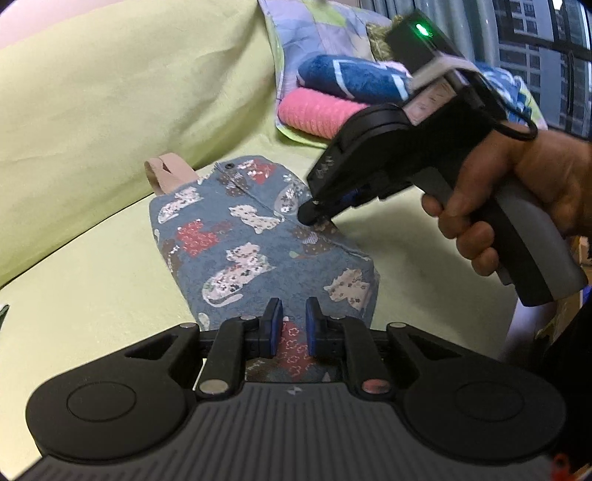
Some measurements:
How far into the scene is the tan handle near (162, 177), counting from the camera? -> 32.7 centimetres
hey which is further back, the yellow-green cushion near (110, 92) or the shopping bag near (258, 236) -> the yellow-green cushion
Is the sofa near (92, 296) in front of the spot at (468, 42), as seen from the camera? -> yes
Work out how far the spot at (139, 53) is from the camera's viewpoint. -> 35.7 centimetres
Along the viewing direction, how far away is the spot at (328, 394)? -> 5.8 centimetres
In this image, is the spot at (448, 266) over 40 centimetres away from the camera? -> no
